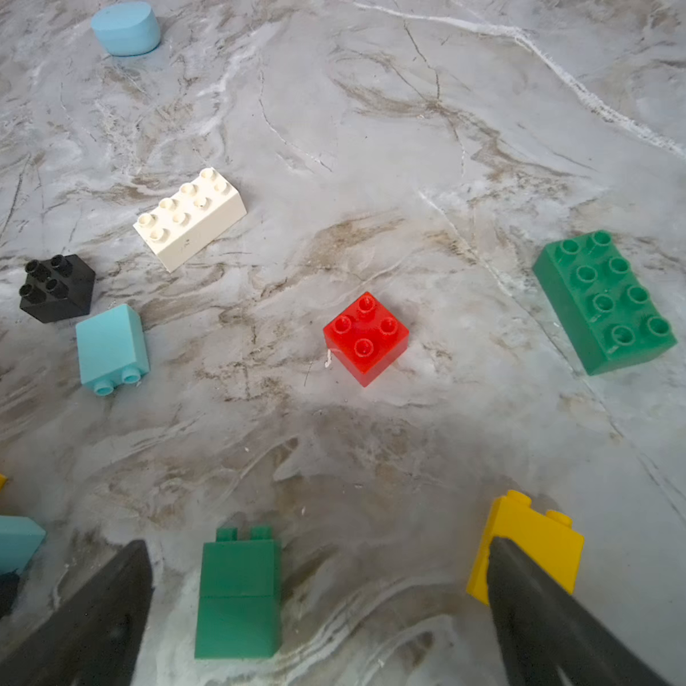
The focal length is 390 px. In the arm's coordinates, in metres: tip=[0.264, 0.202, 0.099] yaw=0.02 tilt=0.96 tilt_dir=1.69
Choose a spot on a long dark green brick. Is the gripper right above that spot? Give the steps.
Long dark green brick: at (602, 301)
Going straight down, the gripper lands at: (352, 560)
Gap right in the image ≈ 0.124 m
Gap up in the image ≈ 0.103 m
Image right, in the arm's axes = (cos(yaw), sin(yaw)) = (cos(0.02), sin(0.02)) = (1.000, 0.020)
Image up, in the arm's axes = (-sin(yaw), cos(yaw)) = (-0.020, 1.000)
Move = gap right × image right + gap up × image up = 0.124 × (1.000, 0.020) + 0.103 × (-0.020, 1.000) = (0.122, 0.105) m
Target = tip + move = (0.264, 0.202) + (0.122, 0.105) = (0.386, 0.307) m
Length of the move = √(0.122² + 0.105²) = 0.161 m
Lined up (within 0.02 m)? 0.161 ≥ 0.02, so no
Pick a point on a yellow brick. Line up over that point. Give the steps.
Yellow brick: at (530, 535)
Going straight down, the gripper lands at: (352, 560)
Gap right in the image ≈ 0.072 m
Gap up in the image ≈ 0.009 m
Image right, in the arm's axes = (cos(yaw), sin(yaw)) = (cos(0.02), sin(0.02)) = (1.000, 0.020)
Image up, in the arm's axes = (-sin(yaw), cos(yaw)) = (-0.020, 1.000)
Move = gap right × image right + gap up × image up = 0.072 × (1.000, 0.020) + 0.009 × (-0.020, 1.000) = (0.072, 0.010) m
Target = tip + move = (0.264, 0.202) + (0.072, 0.010) = (0.336, 0.212) m
Length of the move = √(0.072² + 0.010²) = 0.073 m
Lined up before the move (within 0.02 m)? 0.073 ≥ 0.02, so no
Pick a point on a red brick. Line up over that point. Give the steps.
Red brick: at (365, 338)
Going straight down, the gripper lands at: (352, 560)
Gap right in the image ≈ 0.011 m
Gap up in the image ≈ 0.092 m
Image right, in the arm's axes = (cos(yaw), sin(yaw)) = (cos(0.02), sin(0.02)) = (1.000, 0.020)
Image up, in the arm's axes = (-sin(yaw), cos(yaw)) = (-0.020, 1.000)
Move = gap right × image right + gap up × image up = 0.011 × (1.000, 0.020) + 0.092 × (-0.020, 1.000) = (0.009, 0.092) m
Target = tip + move = (0.264, 0.202) + (0.009, 0.092) = (0.273, 0.294) m
Length of the move = √(0.009² + 0.092²) = 0.092 m
Lined up before the move (within 0.02 m)? 0.092 ≥ 0.02, so no
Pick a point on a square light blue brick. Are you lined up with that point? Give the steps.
Square light blue brick: at (113, 344)
Going straight down, the gripper lands at: (352, 560)
Gap right in the image ≈ -0.129 m
Gap up in the image ≈ 0.099 m
Image right, in the arm's axes = (cos(yaw), sin(yaw)) = (cos(0.02), sin(0.02)) = (1.000, 0.020)
Image up, in the arm's axes = (-sin(yaw), cos(yaw)) = (-0.020, 1.000)
Move = gap right × image right + gap up × image up = -0.129 × (1.000, 0.020) + 0.099 × (-0.020, 1.000) = (-0.131, 0.096) m
Target = tip + move = (0.264, 0.202) + (-0.131, 0.096) = (0.133, 0.298) m
Length of the move = √((-0.131)² + 0.096²) = 0.162 m
Lined up (within 0.02 m)? 0.162 ≥ 0.02, so no
